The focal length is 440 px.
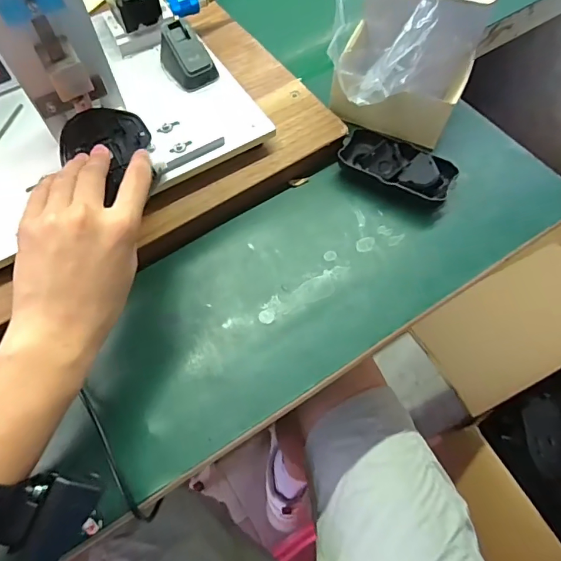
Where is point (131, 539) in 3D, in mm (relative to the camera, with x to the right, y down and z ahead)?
(-151, 259, 452)

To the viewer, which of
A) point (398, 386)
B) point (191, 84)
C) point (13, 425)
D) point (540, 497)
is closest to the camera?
point (13, 425)

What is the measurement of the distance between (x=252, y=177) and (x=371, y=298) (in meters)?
0.160

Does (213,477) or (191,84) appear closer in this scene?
(191,84)

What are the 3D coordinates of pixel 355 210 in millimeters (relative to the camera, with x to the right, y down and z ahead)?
(74, -71, 442)

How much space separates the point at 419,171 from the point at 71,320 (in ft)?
1.091

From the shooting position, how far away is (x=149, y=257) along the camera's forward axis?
39.4 cm

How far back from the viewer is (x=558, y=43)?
942 mm

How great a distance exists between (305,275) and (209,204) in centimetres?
11.3

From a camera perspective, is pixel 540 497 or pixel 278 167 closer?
pixel 278 167

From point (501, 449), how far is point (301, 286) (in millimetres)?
488

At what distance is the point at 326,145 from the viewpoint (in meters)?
0.442

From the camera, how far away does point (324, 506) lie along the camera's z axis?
50.6 cm

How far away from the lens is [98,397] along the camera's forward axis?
37.5 cm

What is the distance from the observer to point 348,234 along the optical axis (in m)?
0.431

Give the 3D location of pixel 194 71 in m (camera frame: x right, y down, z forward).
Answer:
(-0.087, -0.210, 0.428)

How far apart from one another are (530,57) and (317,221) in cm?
87.6

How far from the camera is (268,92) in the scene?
47.8cm

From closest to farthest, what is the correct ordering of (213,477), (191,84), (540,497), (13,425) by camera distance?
(13,425) → (191,84) → (540,497) → (213,477)

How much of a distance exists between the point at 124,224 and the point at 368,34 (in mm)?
359

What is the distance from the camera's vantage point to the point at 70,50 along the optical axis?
0.301m

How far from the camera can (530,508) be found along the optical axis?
649 millimetres

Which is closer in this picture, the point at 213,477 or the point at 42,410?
the point at 42,410
